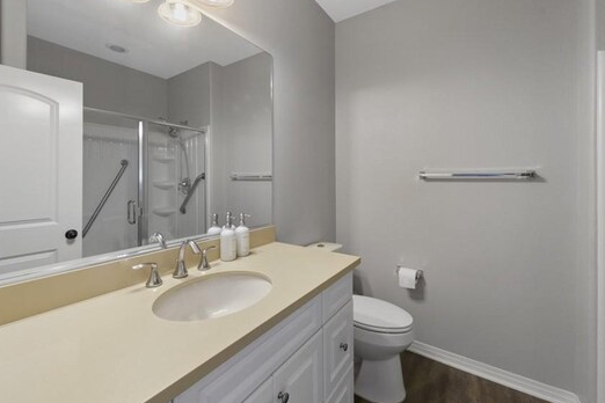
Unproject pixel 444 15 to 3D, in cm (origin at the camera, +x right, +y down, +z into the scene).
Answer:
(89, -118, 163)

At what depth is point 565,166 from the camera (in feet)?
4.51

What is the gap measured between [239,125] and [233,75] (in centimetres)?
24

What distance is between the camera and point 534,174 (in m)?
1.44

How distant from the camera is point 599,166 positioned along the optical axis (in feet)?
3.95

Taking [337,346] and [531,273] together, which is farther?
[531,273]

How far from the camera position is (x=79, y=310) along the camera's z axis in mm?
743

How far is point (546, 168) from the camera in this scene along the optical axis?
4.65 feet

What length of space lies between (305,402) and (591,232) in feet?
4.81

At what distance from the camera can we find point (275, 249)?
1368 mm

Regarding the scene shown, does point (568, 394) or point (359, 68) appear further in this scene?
point (359, 68)

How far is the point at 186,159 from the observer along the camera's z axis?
1116 mm

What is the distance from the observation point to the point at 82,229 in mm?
825

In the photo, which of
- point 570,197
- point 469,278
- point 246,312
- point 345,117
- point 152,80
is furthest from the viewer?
point 345,117

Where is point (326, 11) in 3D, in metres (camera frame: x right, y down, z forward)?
(0.18, -1.42, 1.90)

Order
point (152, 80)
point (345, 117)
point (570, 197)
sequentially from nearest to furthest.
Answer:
1. point (152, 80)
2. point (570, 197)
3. point (345, 117)

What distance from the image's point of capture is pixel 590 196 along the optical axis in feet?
4.17

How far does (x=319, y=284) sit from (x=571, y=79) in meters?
1.63

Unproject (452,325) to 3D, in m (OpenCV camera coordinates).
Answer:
(0.93, 0.77, 1.74)

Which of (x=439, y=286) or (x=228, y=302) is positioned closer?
(x=228, y=302)

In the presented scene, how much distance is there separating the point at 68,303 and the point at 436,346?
1.94 meters

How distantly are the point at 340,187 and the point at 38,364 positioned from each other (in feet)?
5.92

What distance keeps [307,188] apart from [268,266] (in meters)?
0.79
